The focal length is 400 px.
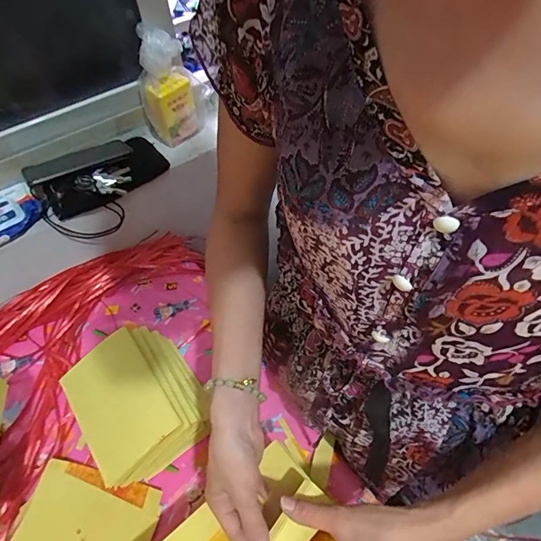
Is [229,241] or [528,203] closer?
[528,203]

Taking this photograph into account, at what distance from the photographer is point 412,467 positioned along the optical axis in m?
0.431

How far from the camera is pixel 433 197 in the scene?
8.49 inches

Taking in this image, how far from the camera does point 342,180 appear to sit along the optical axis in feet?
0.779

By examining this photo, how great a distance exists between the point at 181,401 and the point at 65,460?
7.60 inches

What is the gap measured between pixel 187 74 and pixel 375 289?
0.571m

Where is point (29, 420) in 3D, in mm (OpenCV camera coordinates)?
(-354, 221, 589)

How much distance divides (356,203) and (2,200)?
63.2cm

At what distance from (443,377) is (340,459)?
0.306 metres

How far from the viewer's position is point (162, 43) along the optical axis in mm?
594

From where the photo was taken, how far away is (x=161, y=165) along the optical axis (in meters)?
0.674

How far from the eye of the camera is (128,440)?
465 mm

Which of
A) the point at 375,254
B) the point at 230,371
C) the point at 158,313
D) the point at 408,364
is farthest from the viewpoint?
the point at 158,313

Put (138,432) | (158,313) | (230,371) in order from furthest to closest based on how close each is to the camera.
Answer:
(158,313) > (138,432) > (230,371)

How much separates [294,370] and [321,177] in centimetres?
27.3

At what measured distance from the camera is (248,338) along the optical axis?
1.371ft

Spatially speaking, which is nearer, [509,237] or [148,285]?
[509,237]

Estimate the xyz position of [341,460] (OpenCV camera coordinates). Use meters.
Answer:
(0.095, 0.254, 0.536)

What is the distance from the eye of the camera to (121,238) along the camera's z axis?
70.7cm

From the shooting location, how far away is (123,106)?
2.195 feet

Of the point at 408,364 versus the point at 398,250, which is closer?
the point at 398,250

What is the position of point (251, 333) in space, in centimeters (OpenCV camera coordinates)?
(-2.0, 6.6, 42.1)

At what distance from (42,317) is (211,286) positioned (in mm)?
400
